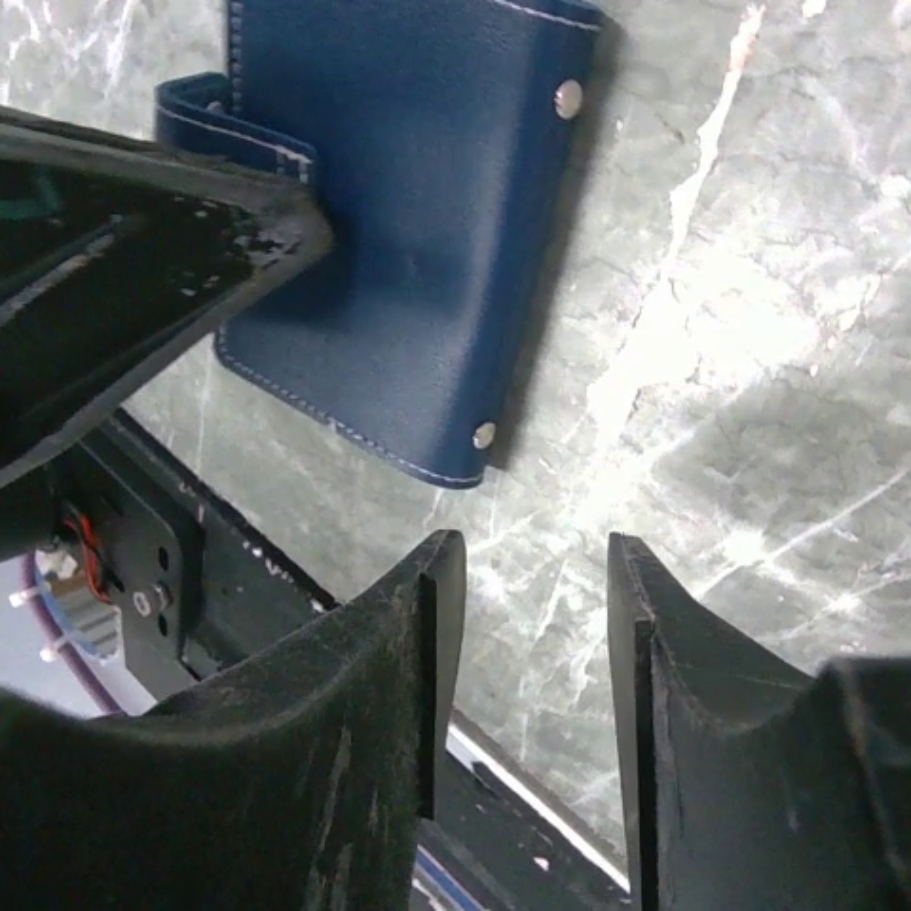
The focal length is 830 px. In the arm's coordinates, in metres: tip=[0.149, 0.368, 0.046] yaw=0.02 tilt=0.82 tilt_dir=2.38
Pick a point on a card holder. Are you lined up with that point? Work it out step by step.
Card holder: pixel (399, 103)
Where the gripper would land, going straight down: (643, 494)
Offset right in the image ≈ -0.043 m
Offset up in the image ≈ 0.079 m
Image right, in the arm's axes = (cos(yaw), sin(yaw)) = (cos(0.02), sin(0.02)) = (1.000, 0.020)
Image up, in the arm's axes = (-sin(yaw), cos(yaw)) = (-0.020, 1.000)
Move = offset right * image right + offset up * image up = -0.043 * (1.000, 0.020) + 0.079 * (-0.020, 1.000) = (-0.045, 0.078) m
New position = tip + move = (0.149, 0.368) + (-0.045, 0.078) = (0.104, 0.446) m
Length of the move = sqrt((-0.045)^2 + 0.078^2) = 0.090 m
Lined up (within 0.02 m)? 0.090 >= 0.02, so no
